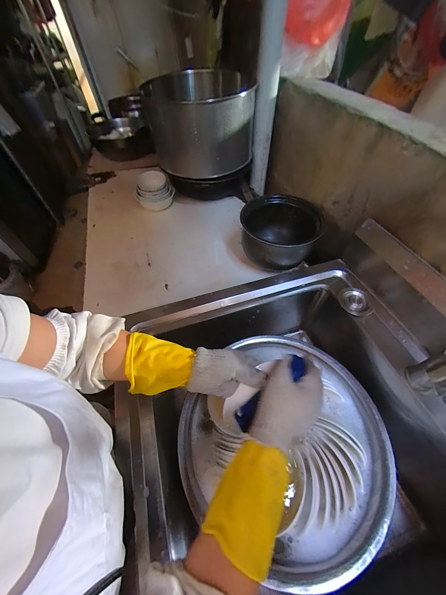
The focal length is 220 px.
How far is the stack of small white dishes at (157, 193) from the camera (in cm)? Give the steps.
Edge pixels: (154, 169), (154, 211)
Physical span ≈ 16.6 cm
Apparent span = 211 - 169 = 42 px
Distance = focal length * physical span / apparent span = 220 * 16.6 / 42 = 87.0 cm
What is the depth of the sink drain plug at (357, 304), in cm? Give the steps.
Edge pixels: (338, 302), (370, 302)
Physical span ≈ 7.9 cm
Apparent span = 370 - 338 = 32 px
Distance = focal length * physical span / apparent span = 220 * 7.9 / 32 = 54.3 cm
